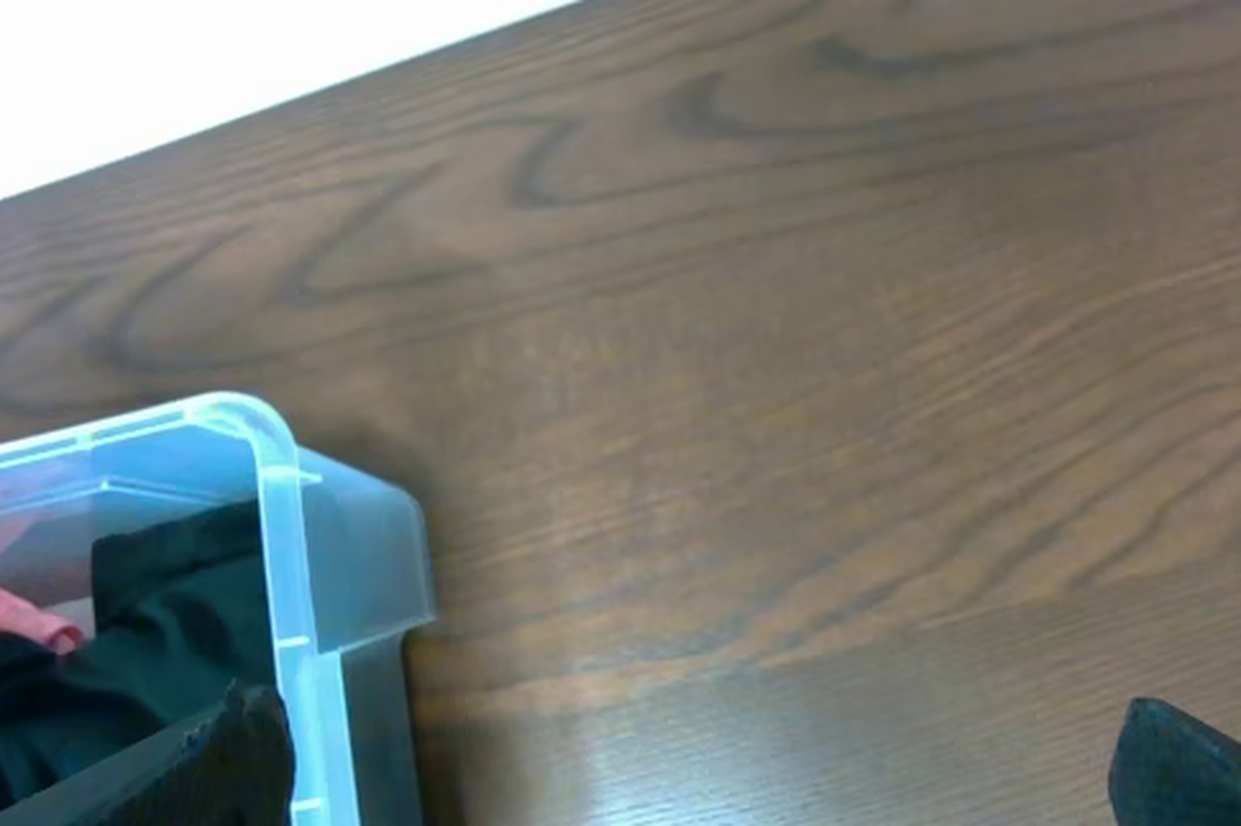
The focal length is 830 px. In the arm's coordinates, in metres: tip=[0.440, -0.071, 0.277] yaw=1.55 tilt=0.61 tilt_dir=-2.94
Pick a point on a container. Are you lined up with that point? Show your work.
Container: pixel (131, 471)
Spot straight below the gripper: (798, 638)
Error right in the picture ≈ -0.245 m
Error up in the picture ≈ 0.062 m
Picture right, in the arm's axes = (cos(yaw), sin(yaw)) = (cos(1.55), sin(1.55)) = (0.021, 1.000)
Picture up, in the arm's axes = (-sin(yaw), cos(yaw)) = (-1.000, 0.021)
Move = error right · picture right + error up · picture up = -0.245 · (0.021, 1.000) + 0.062 · (-1.000, 0.021) = (-0.067, -0.244) m
Goal = tip + move = (0.440, -0.071) + (-0.067, -0.244) = (0.373, -0.315) m
Length of the move = √((-0.067)² + (-0.244)²) = 0.253 m
Lined up (within 0.02 m)? 0.253 ≥ 0.02, so no
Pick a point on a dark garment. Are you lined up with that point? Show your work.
Dark garment: pixel (19, 714)
Spot straight below the gripper: (798, 638)
Error right in the picture ≈ -0.322 m
Error up in the picture ≈ -0.035 m
Picture right, in the arm's axes = (cos(yaw), sin(yaw)) = (cos(1.55), sin(1.55)) = (0.021, 1.000)
Picture up, in the arm's axes = (-sin(yaw), cos(yaw)) = (-1.000, 0.021)
Move = error right · picture right + error up · picture up = -0.322 · (0.021, 1.000) + (-0.035) · (-1.000, 0.021) = (0.028, -0.323) m
Goal = tip + move = (0.440, -0.071) + (0.028, -0.323) = (0.468, -0.394) m
Length of the move = √(0.028² + (-0.323)²) = 0.324 m
Lined up (within 0.02 m)? 0.324 ≥ 0.02, so no
